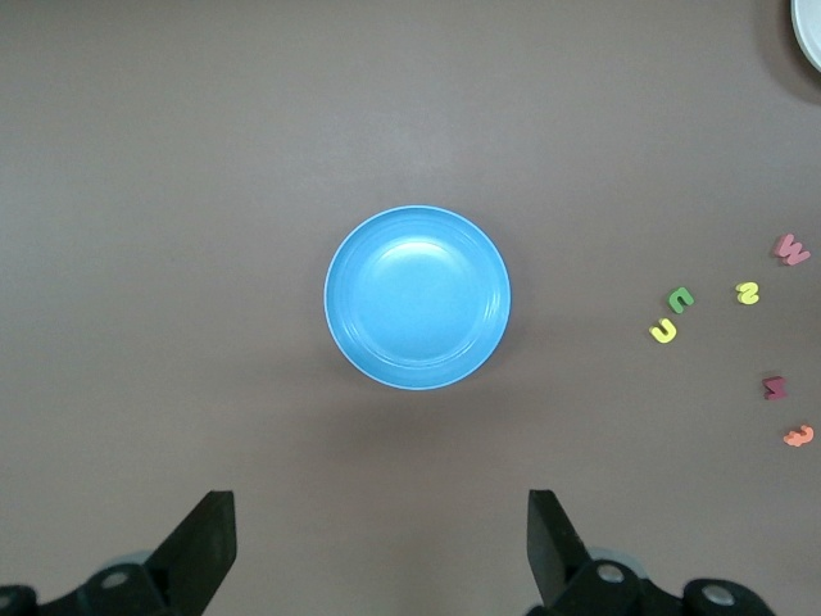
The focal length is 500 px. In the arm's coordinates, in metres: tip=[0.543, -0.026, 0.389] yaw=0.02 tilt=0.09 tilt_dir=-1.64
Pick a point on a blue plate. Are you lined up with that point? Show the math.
Blue plate: at (417, 285)
Where the gripper would land: (407, 306)
Error right in the image ≈ 0.010 m
Error up in the image ≈ 0.023 m
Image right, in the arm's axes = (cos(yaw), sin(yaw)) = (cos(0.02), sin(0.02)) = (1.000, 0.020)
Image up, in the arm's axes = (-sin(yaw), cos(yaw)) = (-0.020, 1.000)
Move = error right × image right + error up × image up = 0.010 × (1.000, 0.020) + 0.023 × (-0.020, 1.000) = (0.010, 0.023) m
New position = tip + move = (0.543, -0.026) + (0.010, 0.023) = (0.553, -0.003) m
Length of the move = √(0.010² + 0.023²) = 0.025 m
Lined up (within 0.02 m)? 0.025 ≥ 0.02, so no
